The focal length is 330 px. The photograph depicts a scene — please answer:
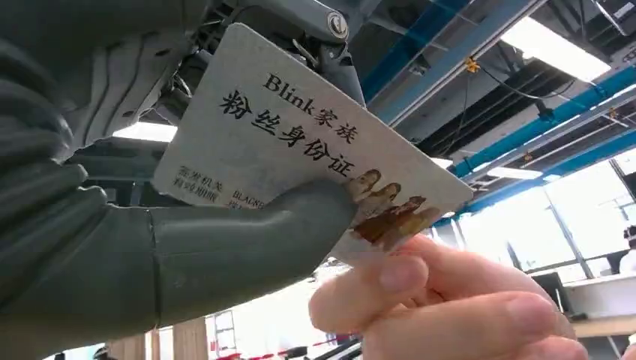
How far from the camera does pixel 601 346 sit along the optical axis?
2050 mm

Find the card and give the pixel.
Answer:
(300, 142)
